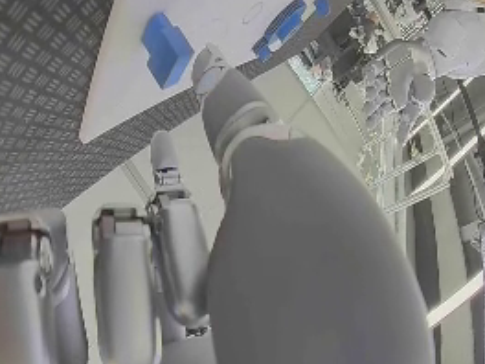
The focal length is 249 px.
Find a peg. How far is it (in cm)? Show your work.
Position in the image: (164, 43)
Edge pixels: (147, 59), (185, 37)
Span in pixels = sqrt((185 - 147)**2 + (59 - 37)**2) = 44 px
True span ~ 2.2 cm
Depth = focal length * true span / span in pixels = 249 * 2.2 / 44 = 12.5 cm
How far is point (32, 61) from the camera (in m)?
0.083
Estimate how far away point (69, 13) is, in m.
0.080
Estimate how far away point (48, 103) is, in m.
0.113
